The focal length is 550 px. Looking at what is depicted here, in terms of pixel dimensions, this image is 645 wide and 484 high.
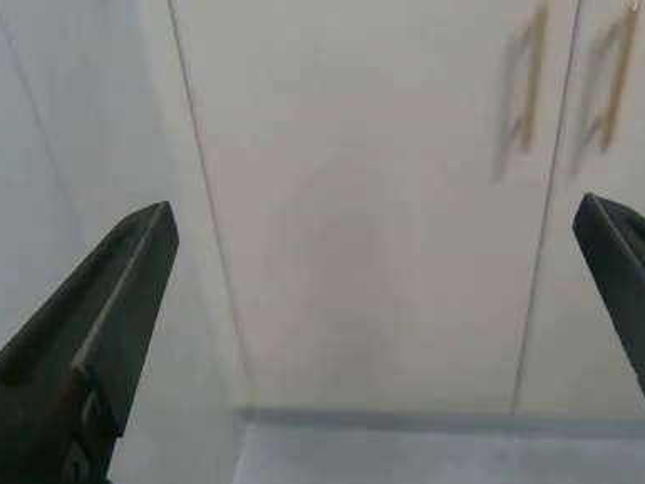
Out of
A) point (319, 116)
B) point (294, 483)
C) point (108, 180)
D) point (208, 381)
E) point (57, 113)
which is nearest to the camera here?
point (57, 113)

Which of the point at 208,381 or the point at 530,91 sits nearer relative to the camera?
the point at 530,91

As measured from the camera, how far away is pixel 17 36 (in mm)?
383

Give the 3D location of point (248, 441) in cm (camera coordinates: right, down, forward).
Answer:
(-12.3, 34.0, 92.3)

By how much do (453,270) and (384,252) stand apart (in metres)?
0.091

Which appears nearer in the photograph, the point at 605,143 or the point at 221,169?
the point at 605,143

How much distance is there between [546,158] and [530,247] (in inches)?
4.64

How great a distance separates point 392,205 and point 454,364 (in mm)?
278

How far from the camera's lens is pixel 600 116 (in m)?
0.558

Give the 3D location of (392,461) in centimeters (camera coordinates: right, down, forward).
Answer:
(11.7, 35.8, 87.7)

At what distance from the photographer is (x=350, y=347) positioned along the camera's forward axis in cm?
76.8

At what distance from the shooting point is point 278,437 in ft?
3.035

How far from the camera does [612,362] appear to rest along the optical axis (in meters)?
0.746

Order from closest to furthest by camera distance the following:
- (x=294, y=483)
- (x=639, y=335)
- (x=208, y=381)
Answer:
(x=639, y=335) < (x=208, y=381) < (x=294, y=483)

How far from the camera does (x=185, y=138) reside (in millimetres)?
617

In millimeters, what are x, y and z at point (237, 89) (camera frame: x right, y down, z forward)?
(-90, -162, 582)

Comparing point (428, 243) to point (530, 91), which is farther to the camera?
point (428, 243)

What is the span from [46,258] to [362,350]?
46.7 cm

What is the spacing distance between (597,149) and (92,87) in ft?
1.679

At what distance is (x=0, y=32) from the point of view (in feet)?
1.205

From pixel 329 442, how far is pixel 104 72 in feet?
2.222

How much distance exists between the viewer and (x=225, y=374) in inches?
32.31

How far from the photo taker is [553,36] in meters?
0.522
